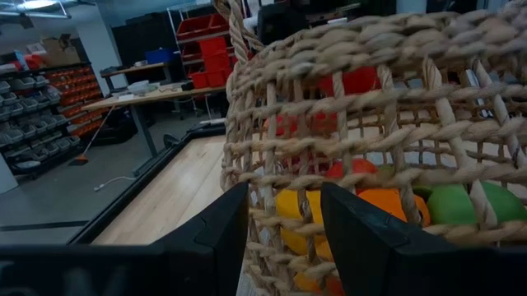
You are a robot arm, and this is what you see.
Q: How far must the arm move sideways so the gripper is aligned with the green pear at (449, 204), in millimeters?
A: right 160 mm
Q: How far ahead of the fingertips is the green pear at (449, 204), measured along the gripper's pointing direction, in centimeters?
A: 11.8 cm
